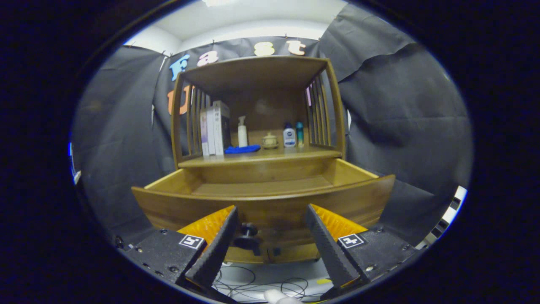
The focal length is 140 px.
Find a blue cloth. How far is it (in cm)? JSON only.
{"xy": [242, 149], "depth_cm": 57.4}
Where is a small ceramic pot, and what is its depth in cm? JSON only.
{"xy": [269, 140], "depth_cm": 64.2}
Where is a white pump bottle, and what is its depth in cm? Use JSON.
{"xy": [242, 131], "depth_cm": 65.5}
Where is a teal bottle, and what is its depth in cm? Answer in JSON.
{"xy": [299, 134], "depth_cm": 70.4}
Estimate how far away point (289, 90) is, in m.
0.679
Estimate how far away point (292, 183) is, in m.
0.444
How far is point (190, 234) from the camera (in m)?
0.071
